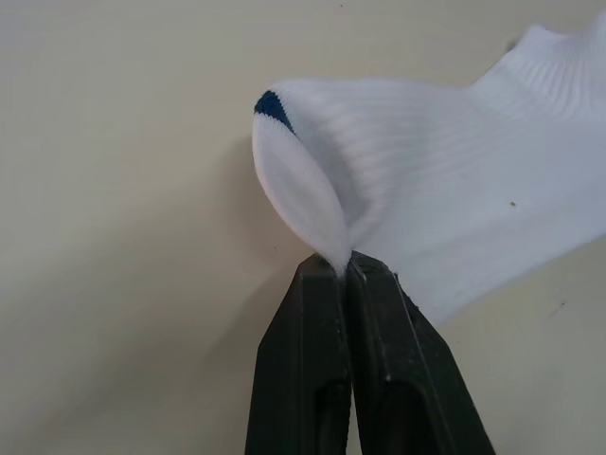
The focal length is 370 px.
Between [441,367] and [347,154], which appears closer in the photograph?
[441,367]

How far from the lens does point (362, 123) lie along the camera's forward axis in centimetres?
10.4

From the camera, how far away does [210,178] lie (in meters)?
0.11

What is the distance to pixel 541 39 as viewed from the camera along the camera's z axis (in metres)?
0.18

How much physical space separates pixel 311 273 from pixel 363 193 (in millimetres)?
34

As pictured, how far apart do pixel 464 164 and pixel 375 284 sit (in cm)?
7.5

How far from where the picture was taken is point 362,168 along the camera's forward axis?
0.10 metres

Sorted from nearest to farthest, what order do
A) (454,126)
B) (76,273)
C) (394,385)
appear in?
(394,385) < (76,273) < (454,126)

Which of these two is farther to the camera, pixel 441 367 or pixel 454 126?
pixel 454 126

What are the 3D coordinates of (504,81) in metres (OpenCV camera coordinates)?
(0.091, -0.066, 0.167)

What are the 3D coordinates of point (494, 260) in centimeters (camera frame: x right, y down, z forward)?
(5.9, 1.0, 11.4)

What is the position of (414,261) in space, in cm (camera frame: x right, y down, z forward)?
(3.1, 1.0, 10.4)

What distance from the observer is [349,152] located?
100 millimetres

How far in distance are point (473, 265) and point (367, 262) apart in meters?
0.05

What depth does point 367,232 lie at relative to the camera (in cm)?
10.0

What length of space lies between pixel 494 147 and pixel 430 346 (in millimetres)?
104

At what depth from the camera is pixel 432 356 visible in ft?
0.20

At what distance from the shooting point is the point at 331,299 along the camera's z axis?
0.07m

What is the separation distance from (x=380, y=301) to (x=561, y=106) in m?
0.15

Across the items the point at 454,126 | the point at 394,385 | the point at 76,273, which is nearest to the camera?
the point at 394,385

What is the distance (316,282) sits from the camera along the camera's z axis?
73 millimetres

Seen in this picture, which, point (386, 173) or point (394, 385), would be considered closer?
point (394, 385)
